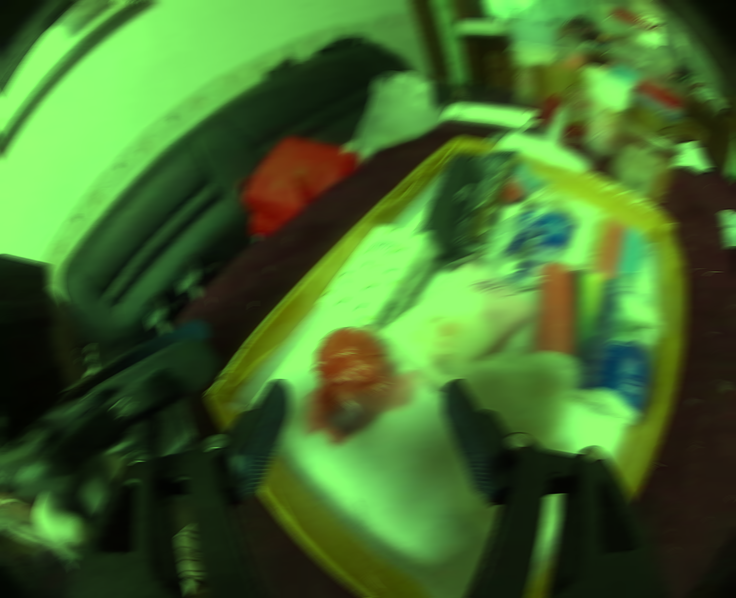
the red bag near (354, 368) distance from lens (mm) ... 157
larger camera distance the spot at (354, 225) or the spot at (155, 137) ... spot at (155, 137)
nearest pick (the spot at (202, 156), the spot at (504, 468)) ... spot at (504, 468)
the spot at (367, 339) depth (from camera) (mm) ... 167
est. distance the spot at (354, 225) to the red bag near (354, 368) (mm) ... 157
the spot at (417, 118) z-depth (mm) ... 708
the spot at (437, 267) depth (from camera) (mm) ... 181
